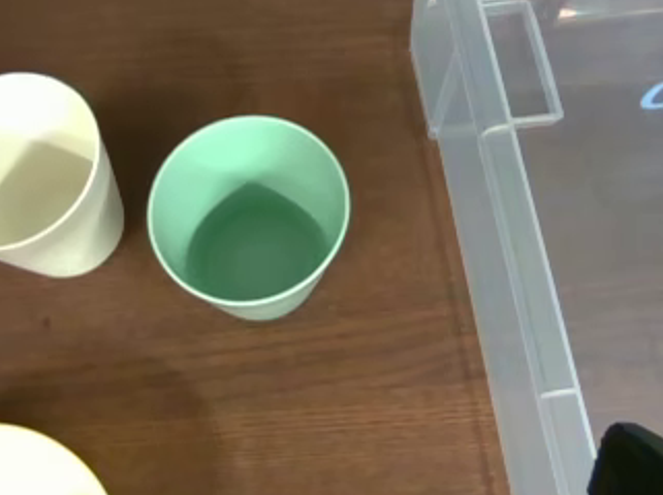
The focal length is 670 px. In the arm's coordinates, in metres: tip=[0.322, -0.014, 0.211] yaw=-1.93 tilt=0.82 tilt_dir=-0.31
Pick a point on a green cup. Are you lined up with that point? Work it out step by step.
Green cup: at (248, 192)
Going straight down, the gripper lands at: (300, 474)
Gap right in the image ≈ -0.024 m
Gap up in the image ≈ 0.127 m
Image right, in the arm's axes = (cos(yaw), sin(yaw)) = (cos(-1.93), sin(-1.93)) = (-0.352, -0.936)
Image up, in the arm's axes = (-sin(yaw), cos(yaw)) = (0.936, -0.352)
Move = gap right * image right + gap up * image up = -0.024 * (-0.352, -0.936) + 0.127 * (0.936, -0.352) = (0.127, -0.022) m
New position = tip + move = (0.322, -0.014) + (0.127, -0.022) = (0.449, -0.036) m
Distance to move = sqrt(0.127^2 + (-0.022)^2) = 0.129 m
Lined up (within 0.02 m)? 0.129 >= 0.02, so no
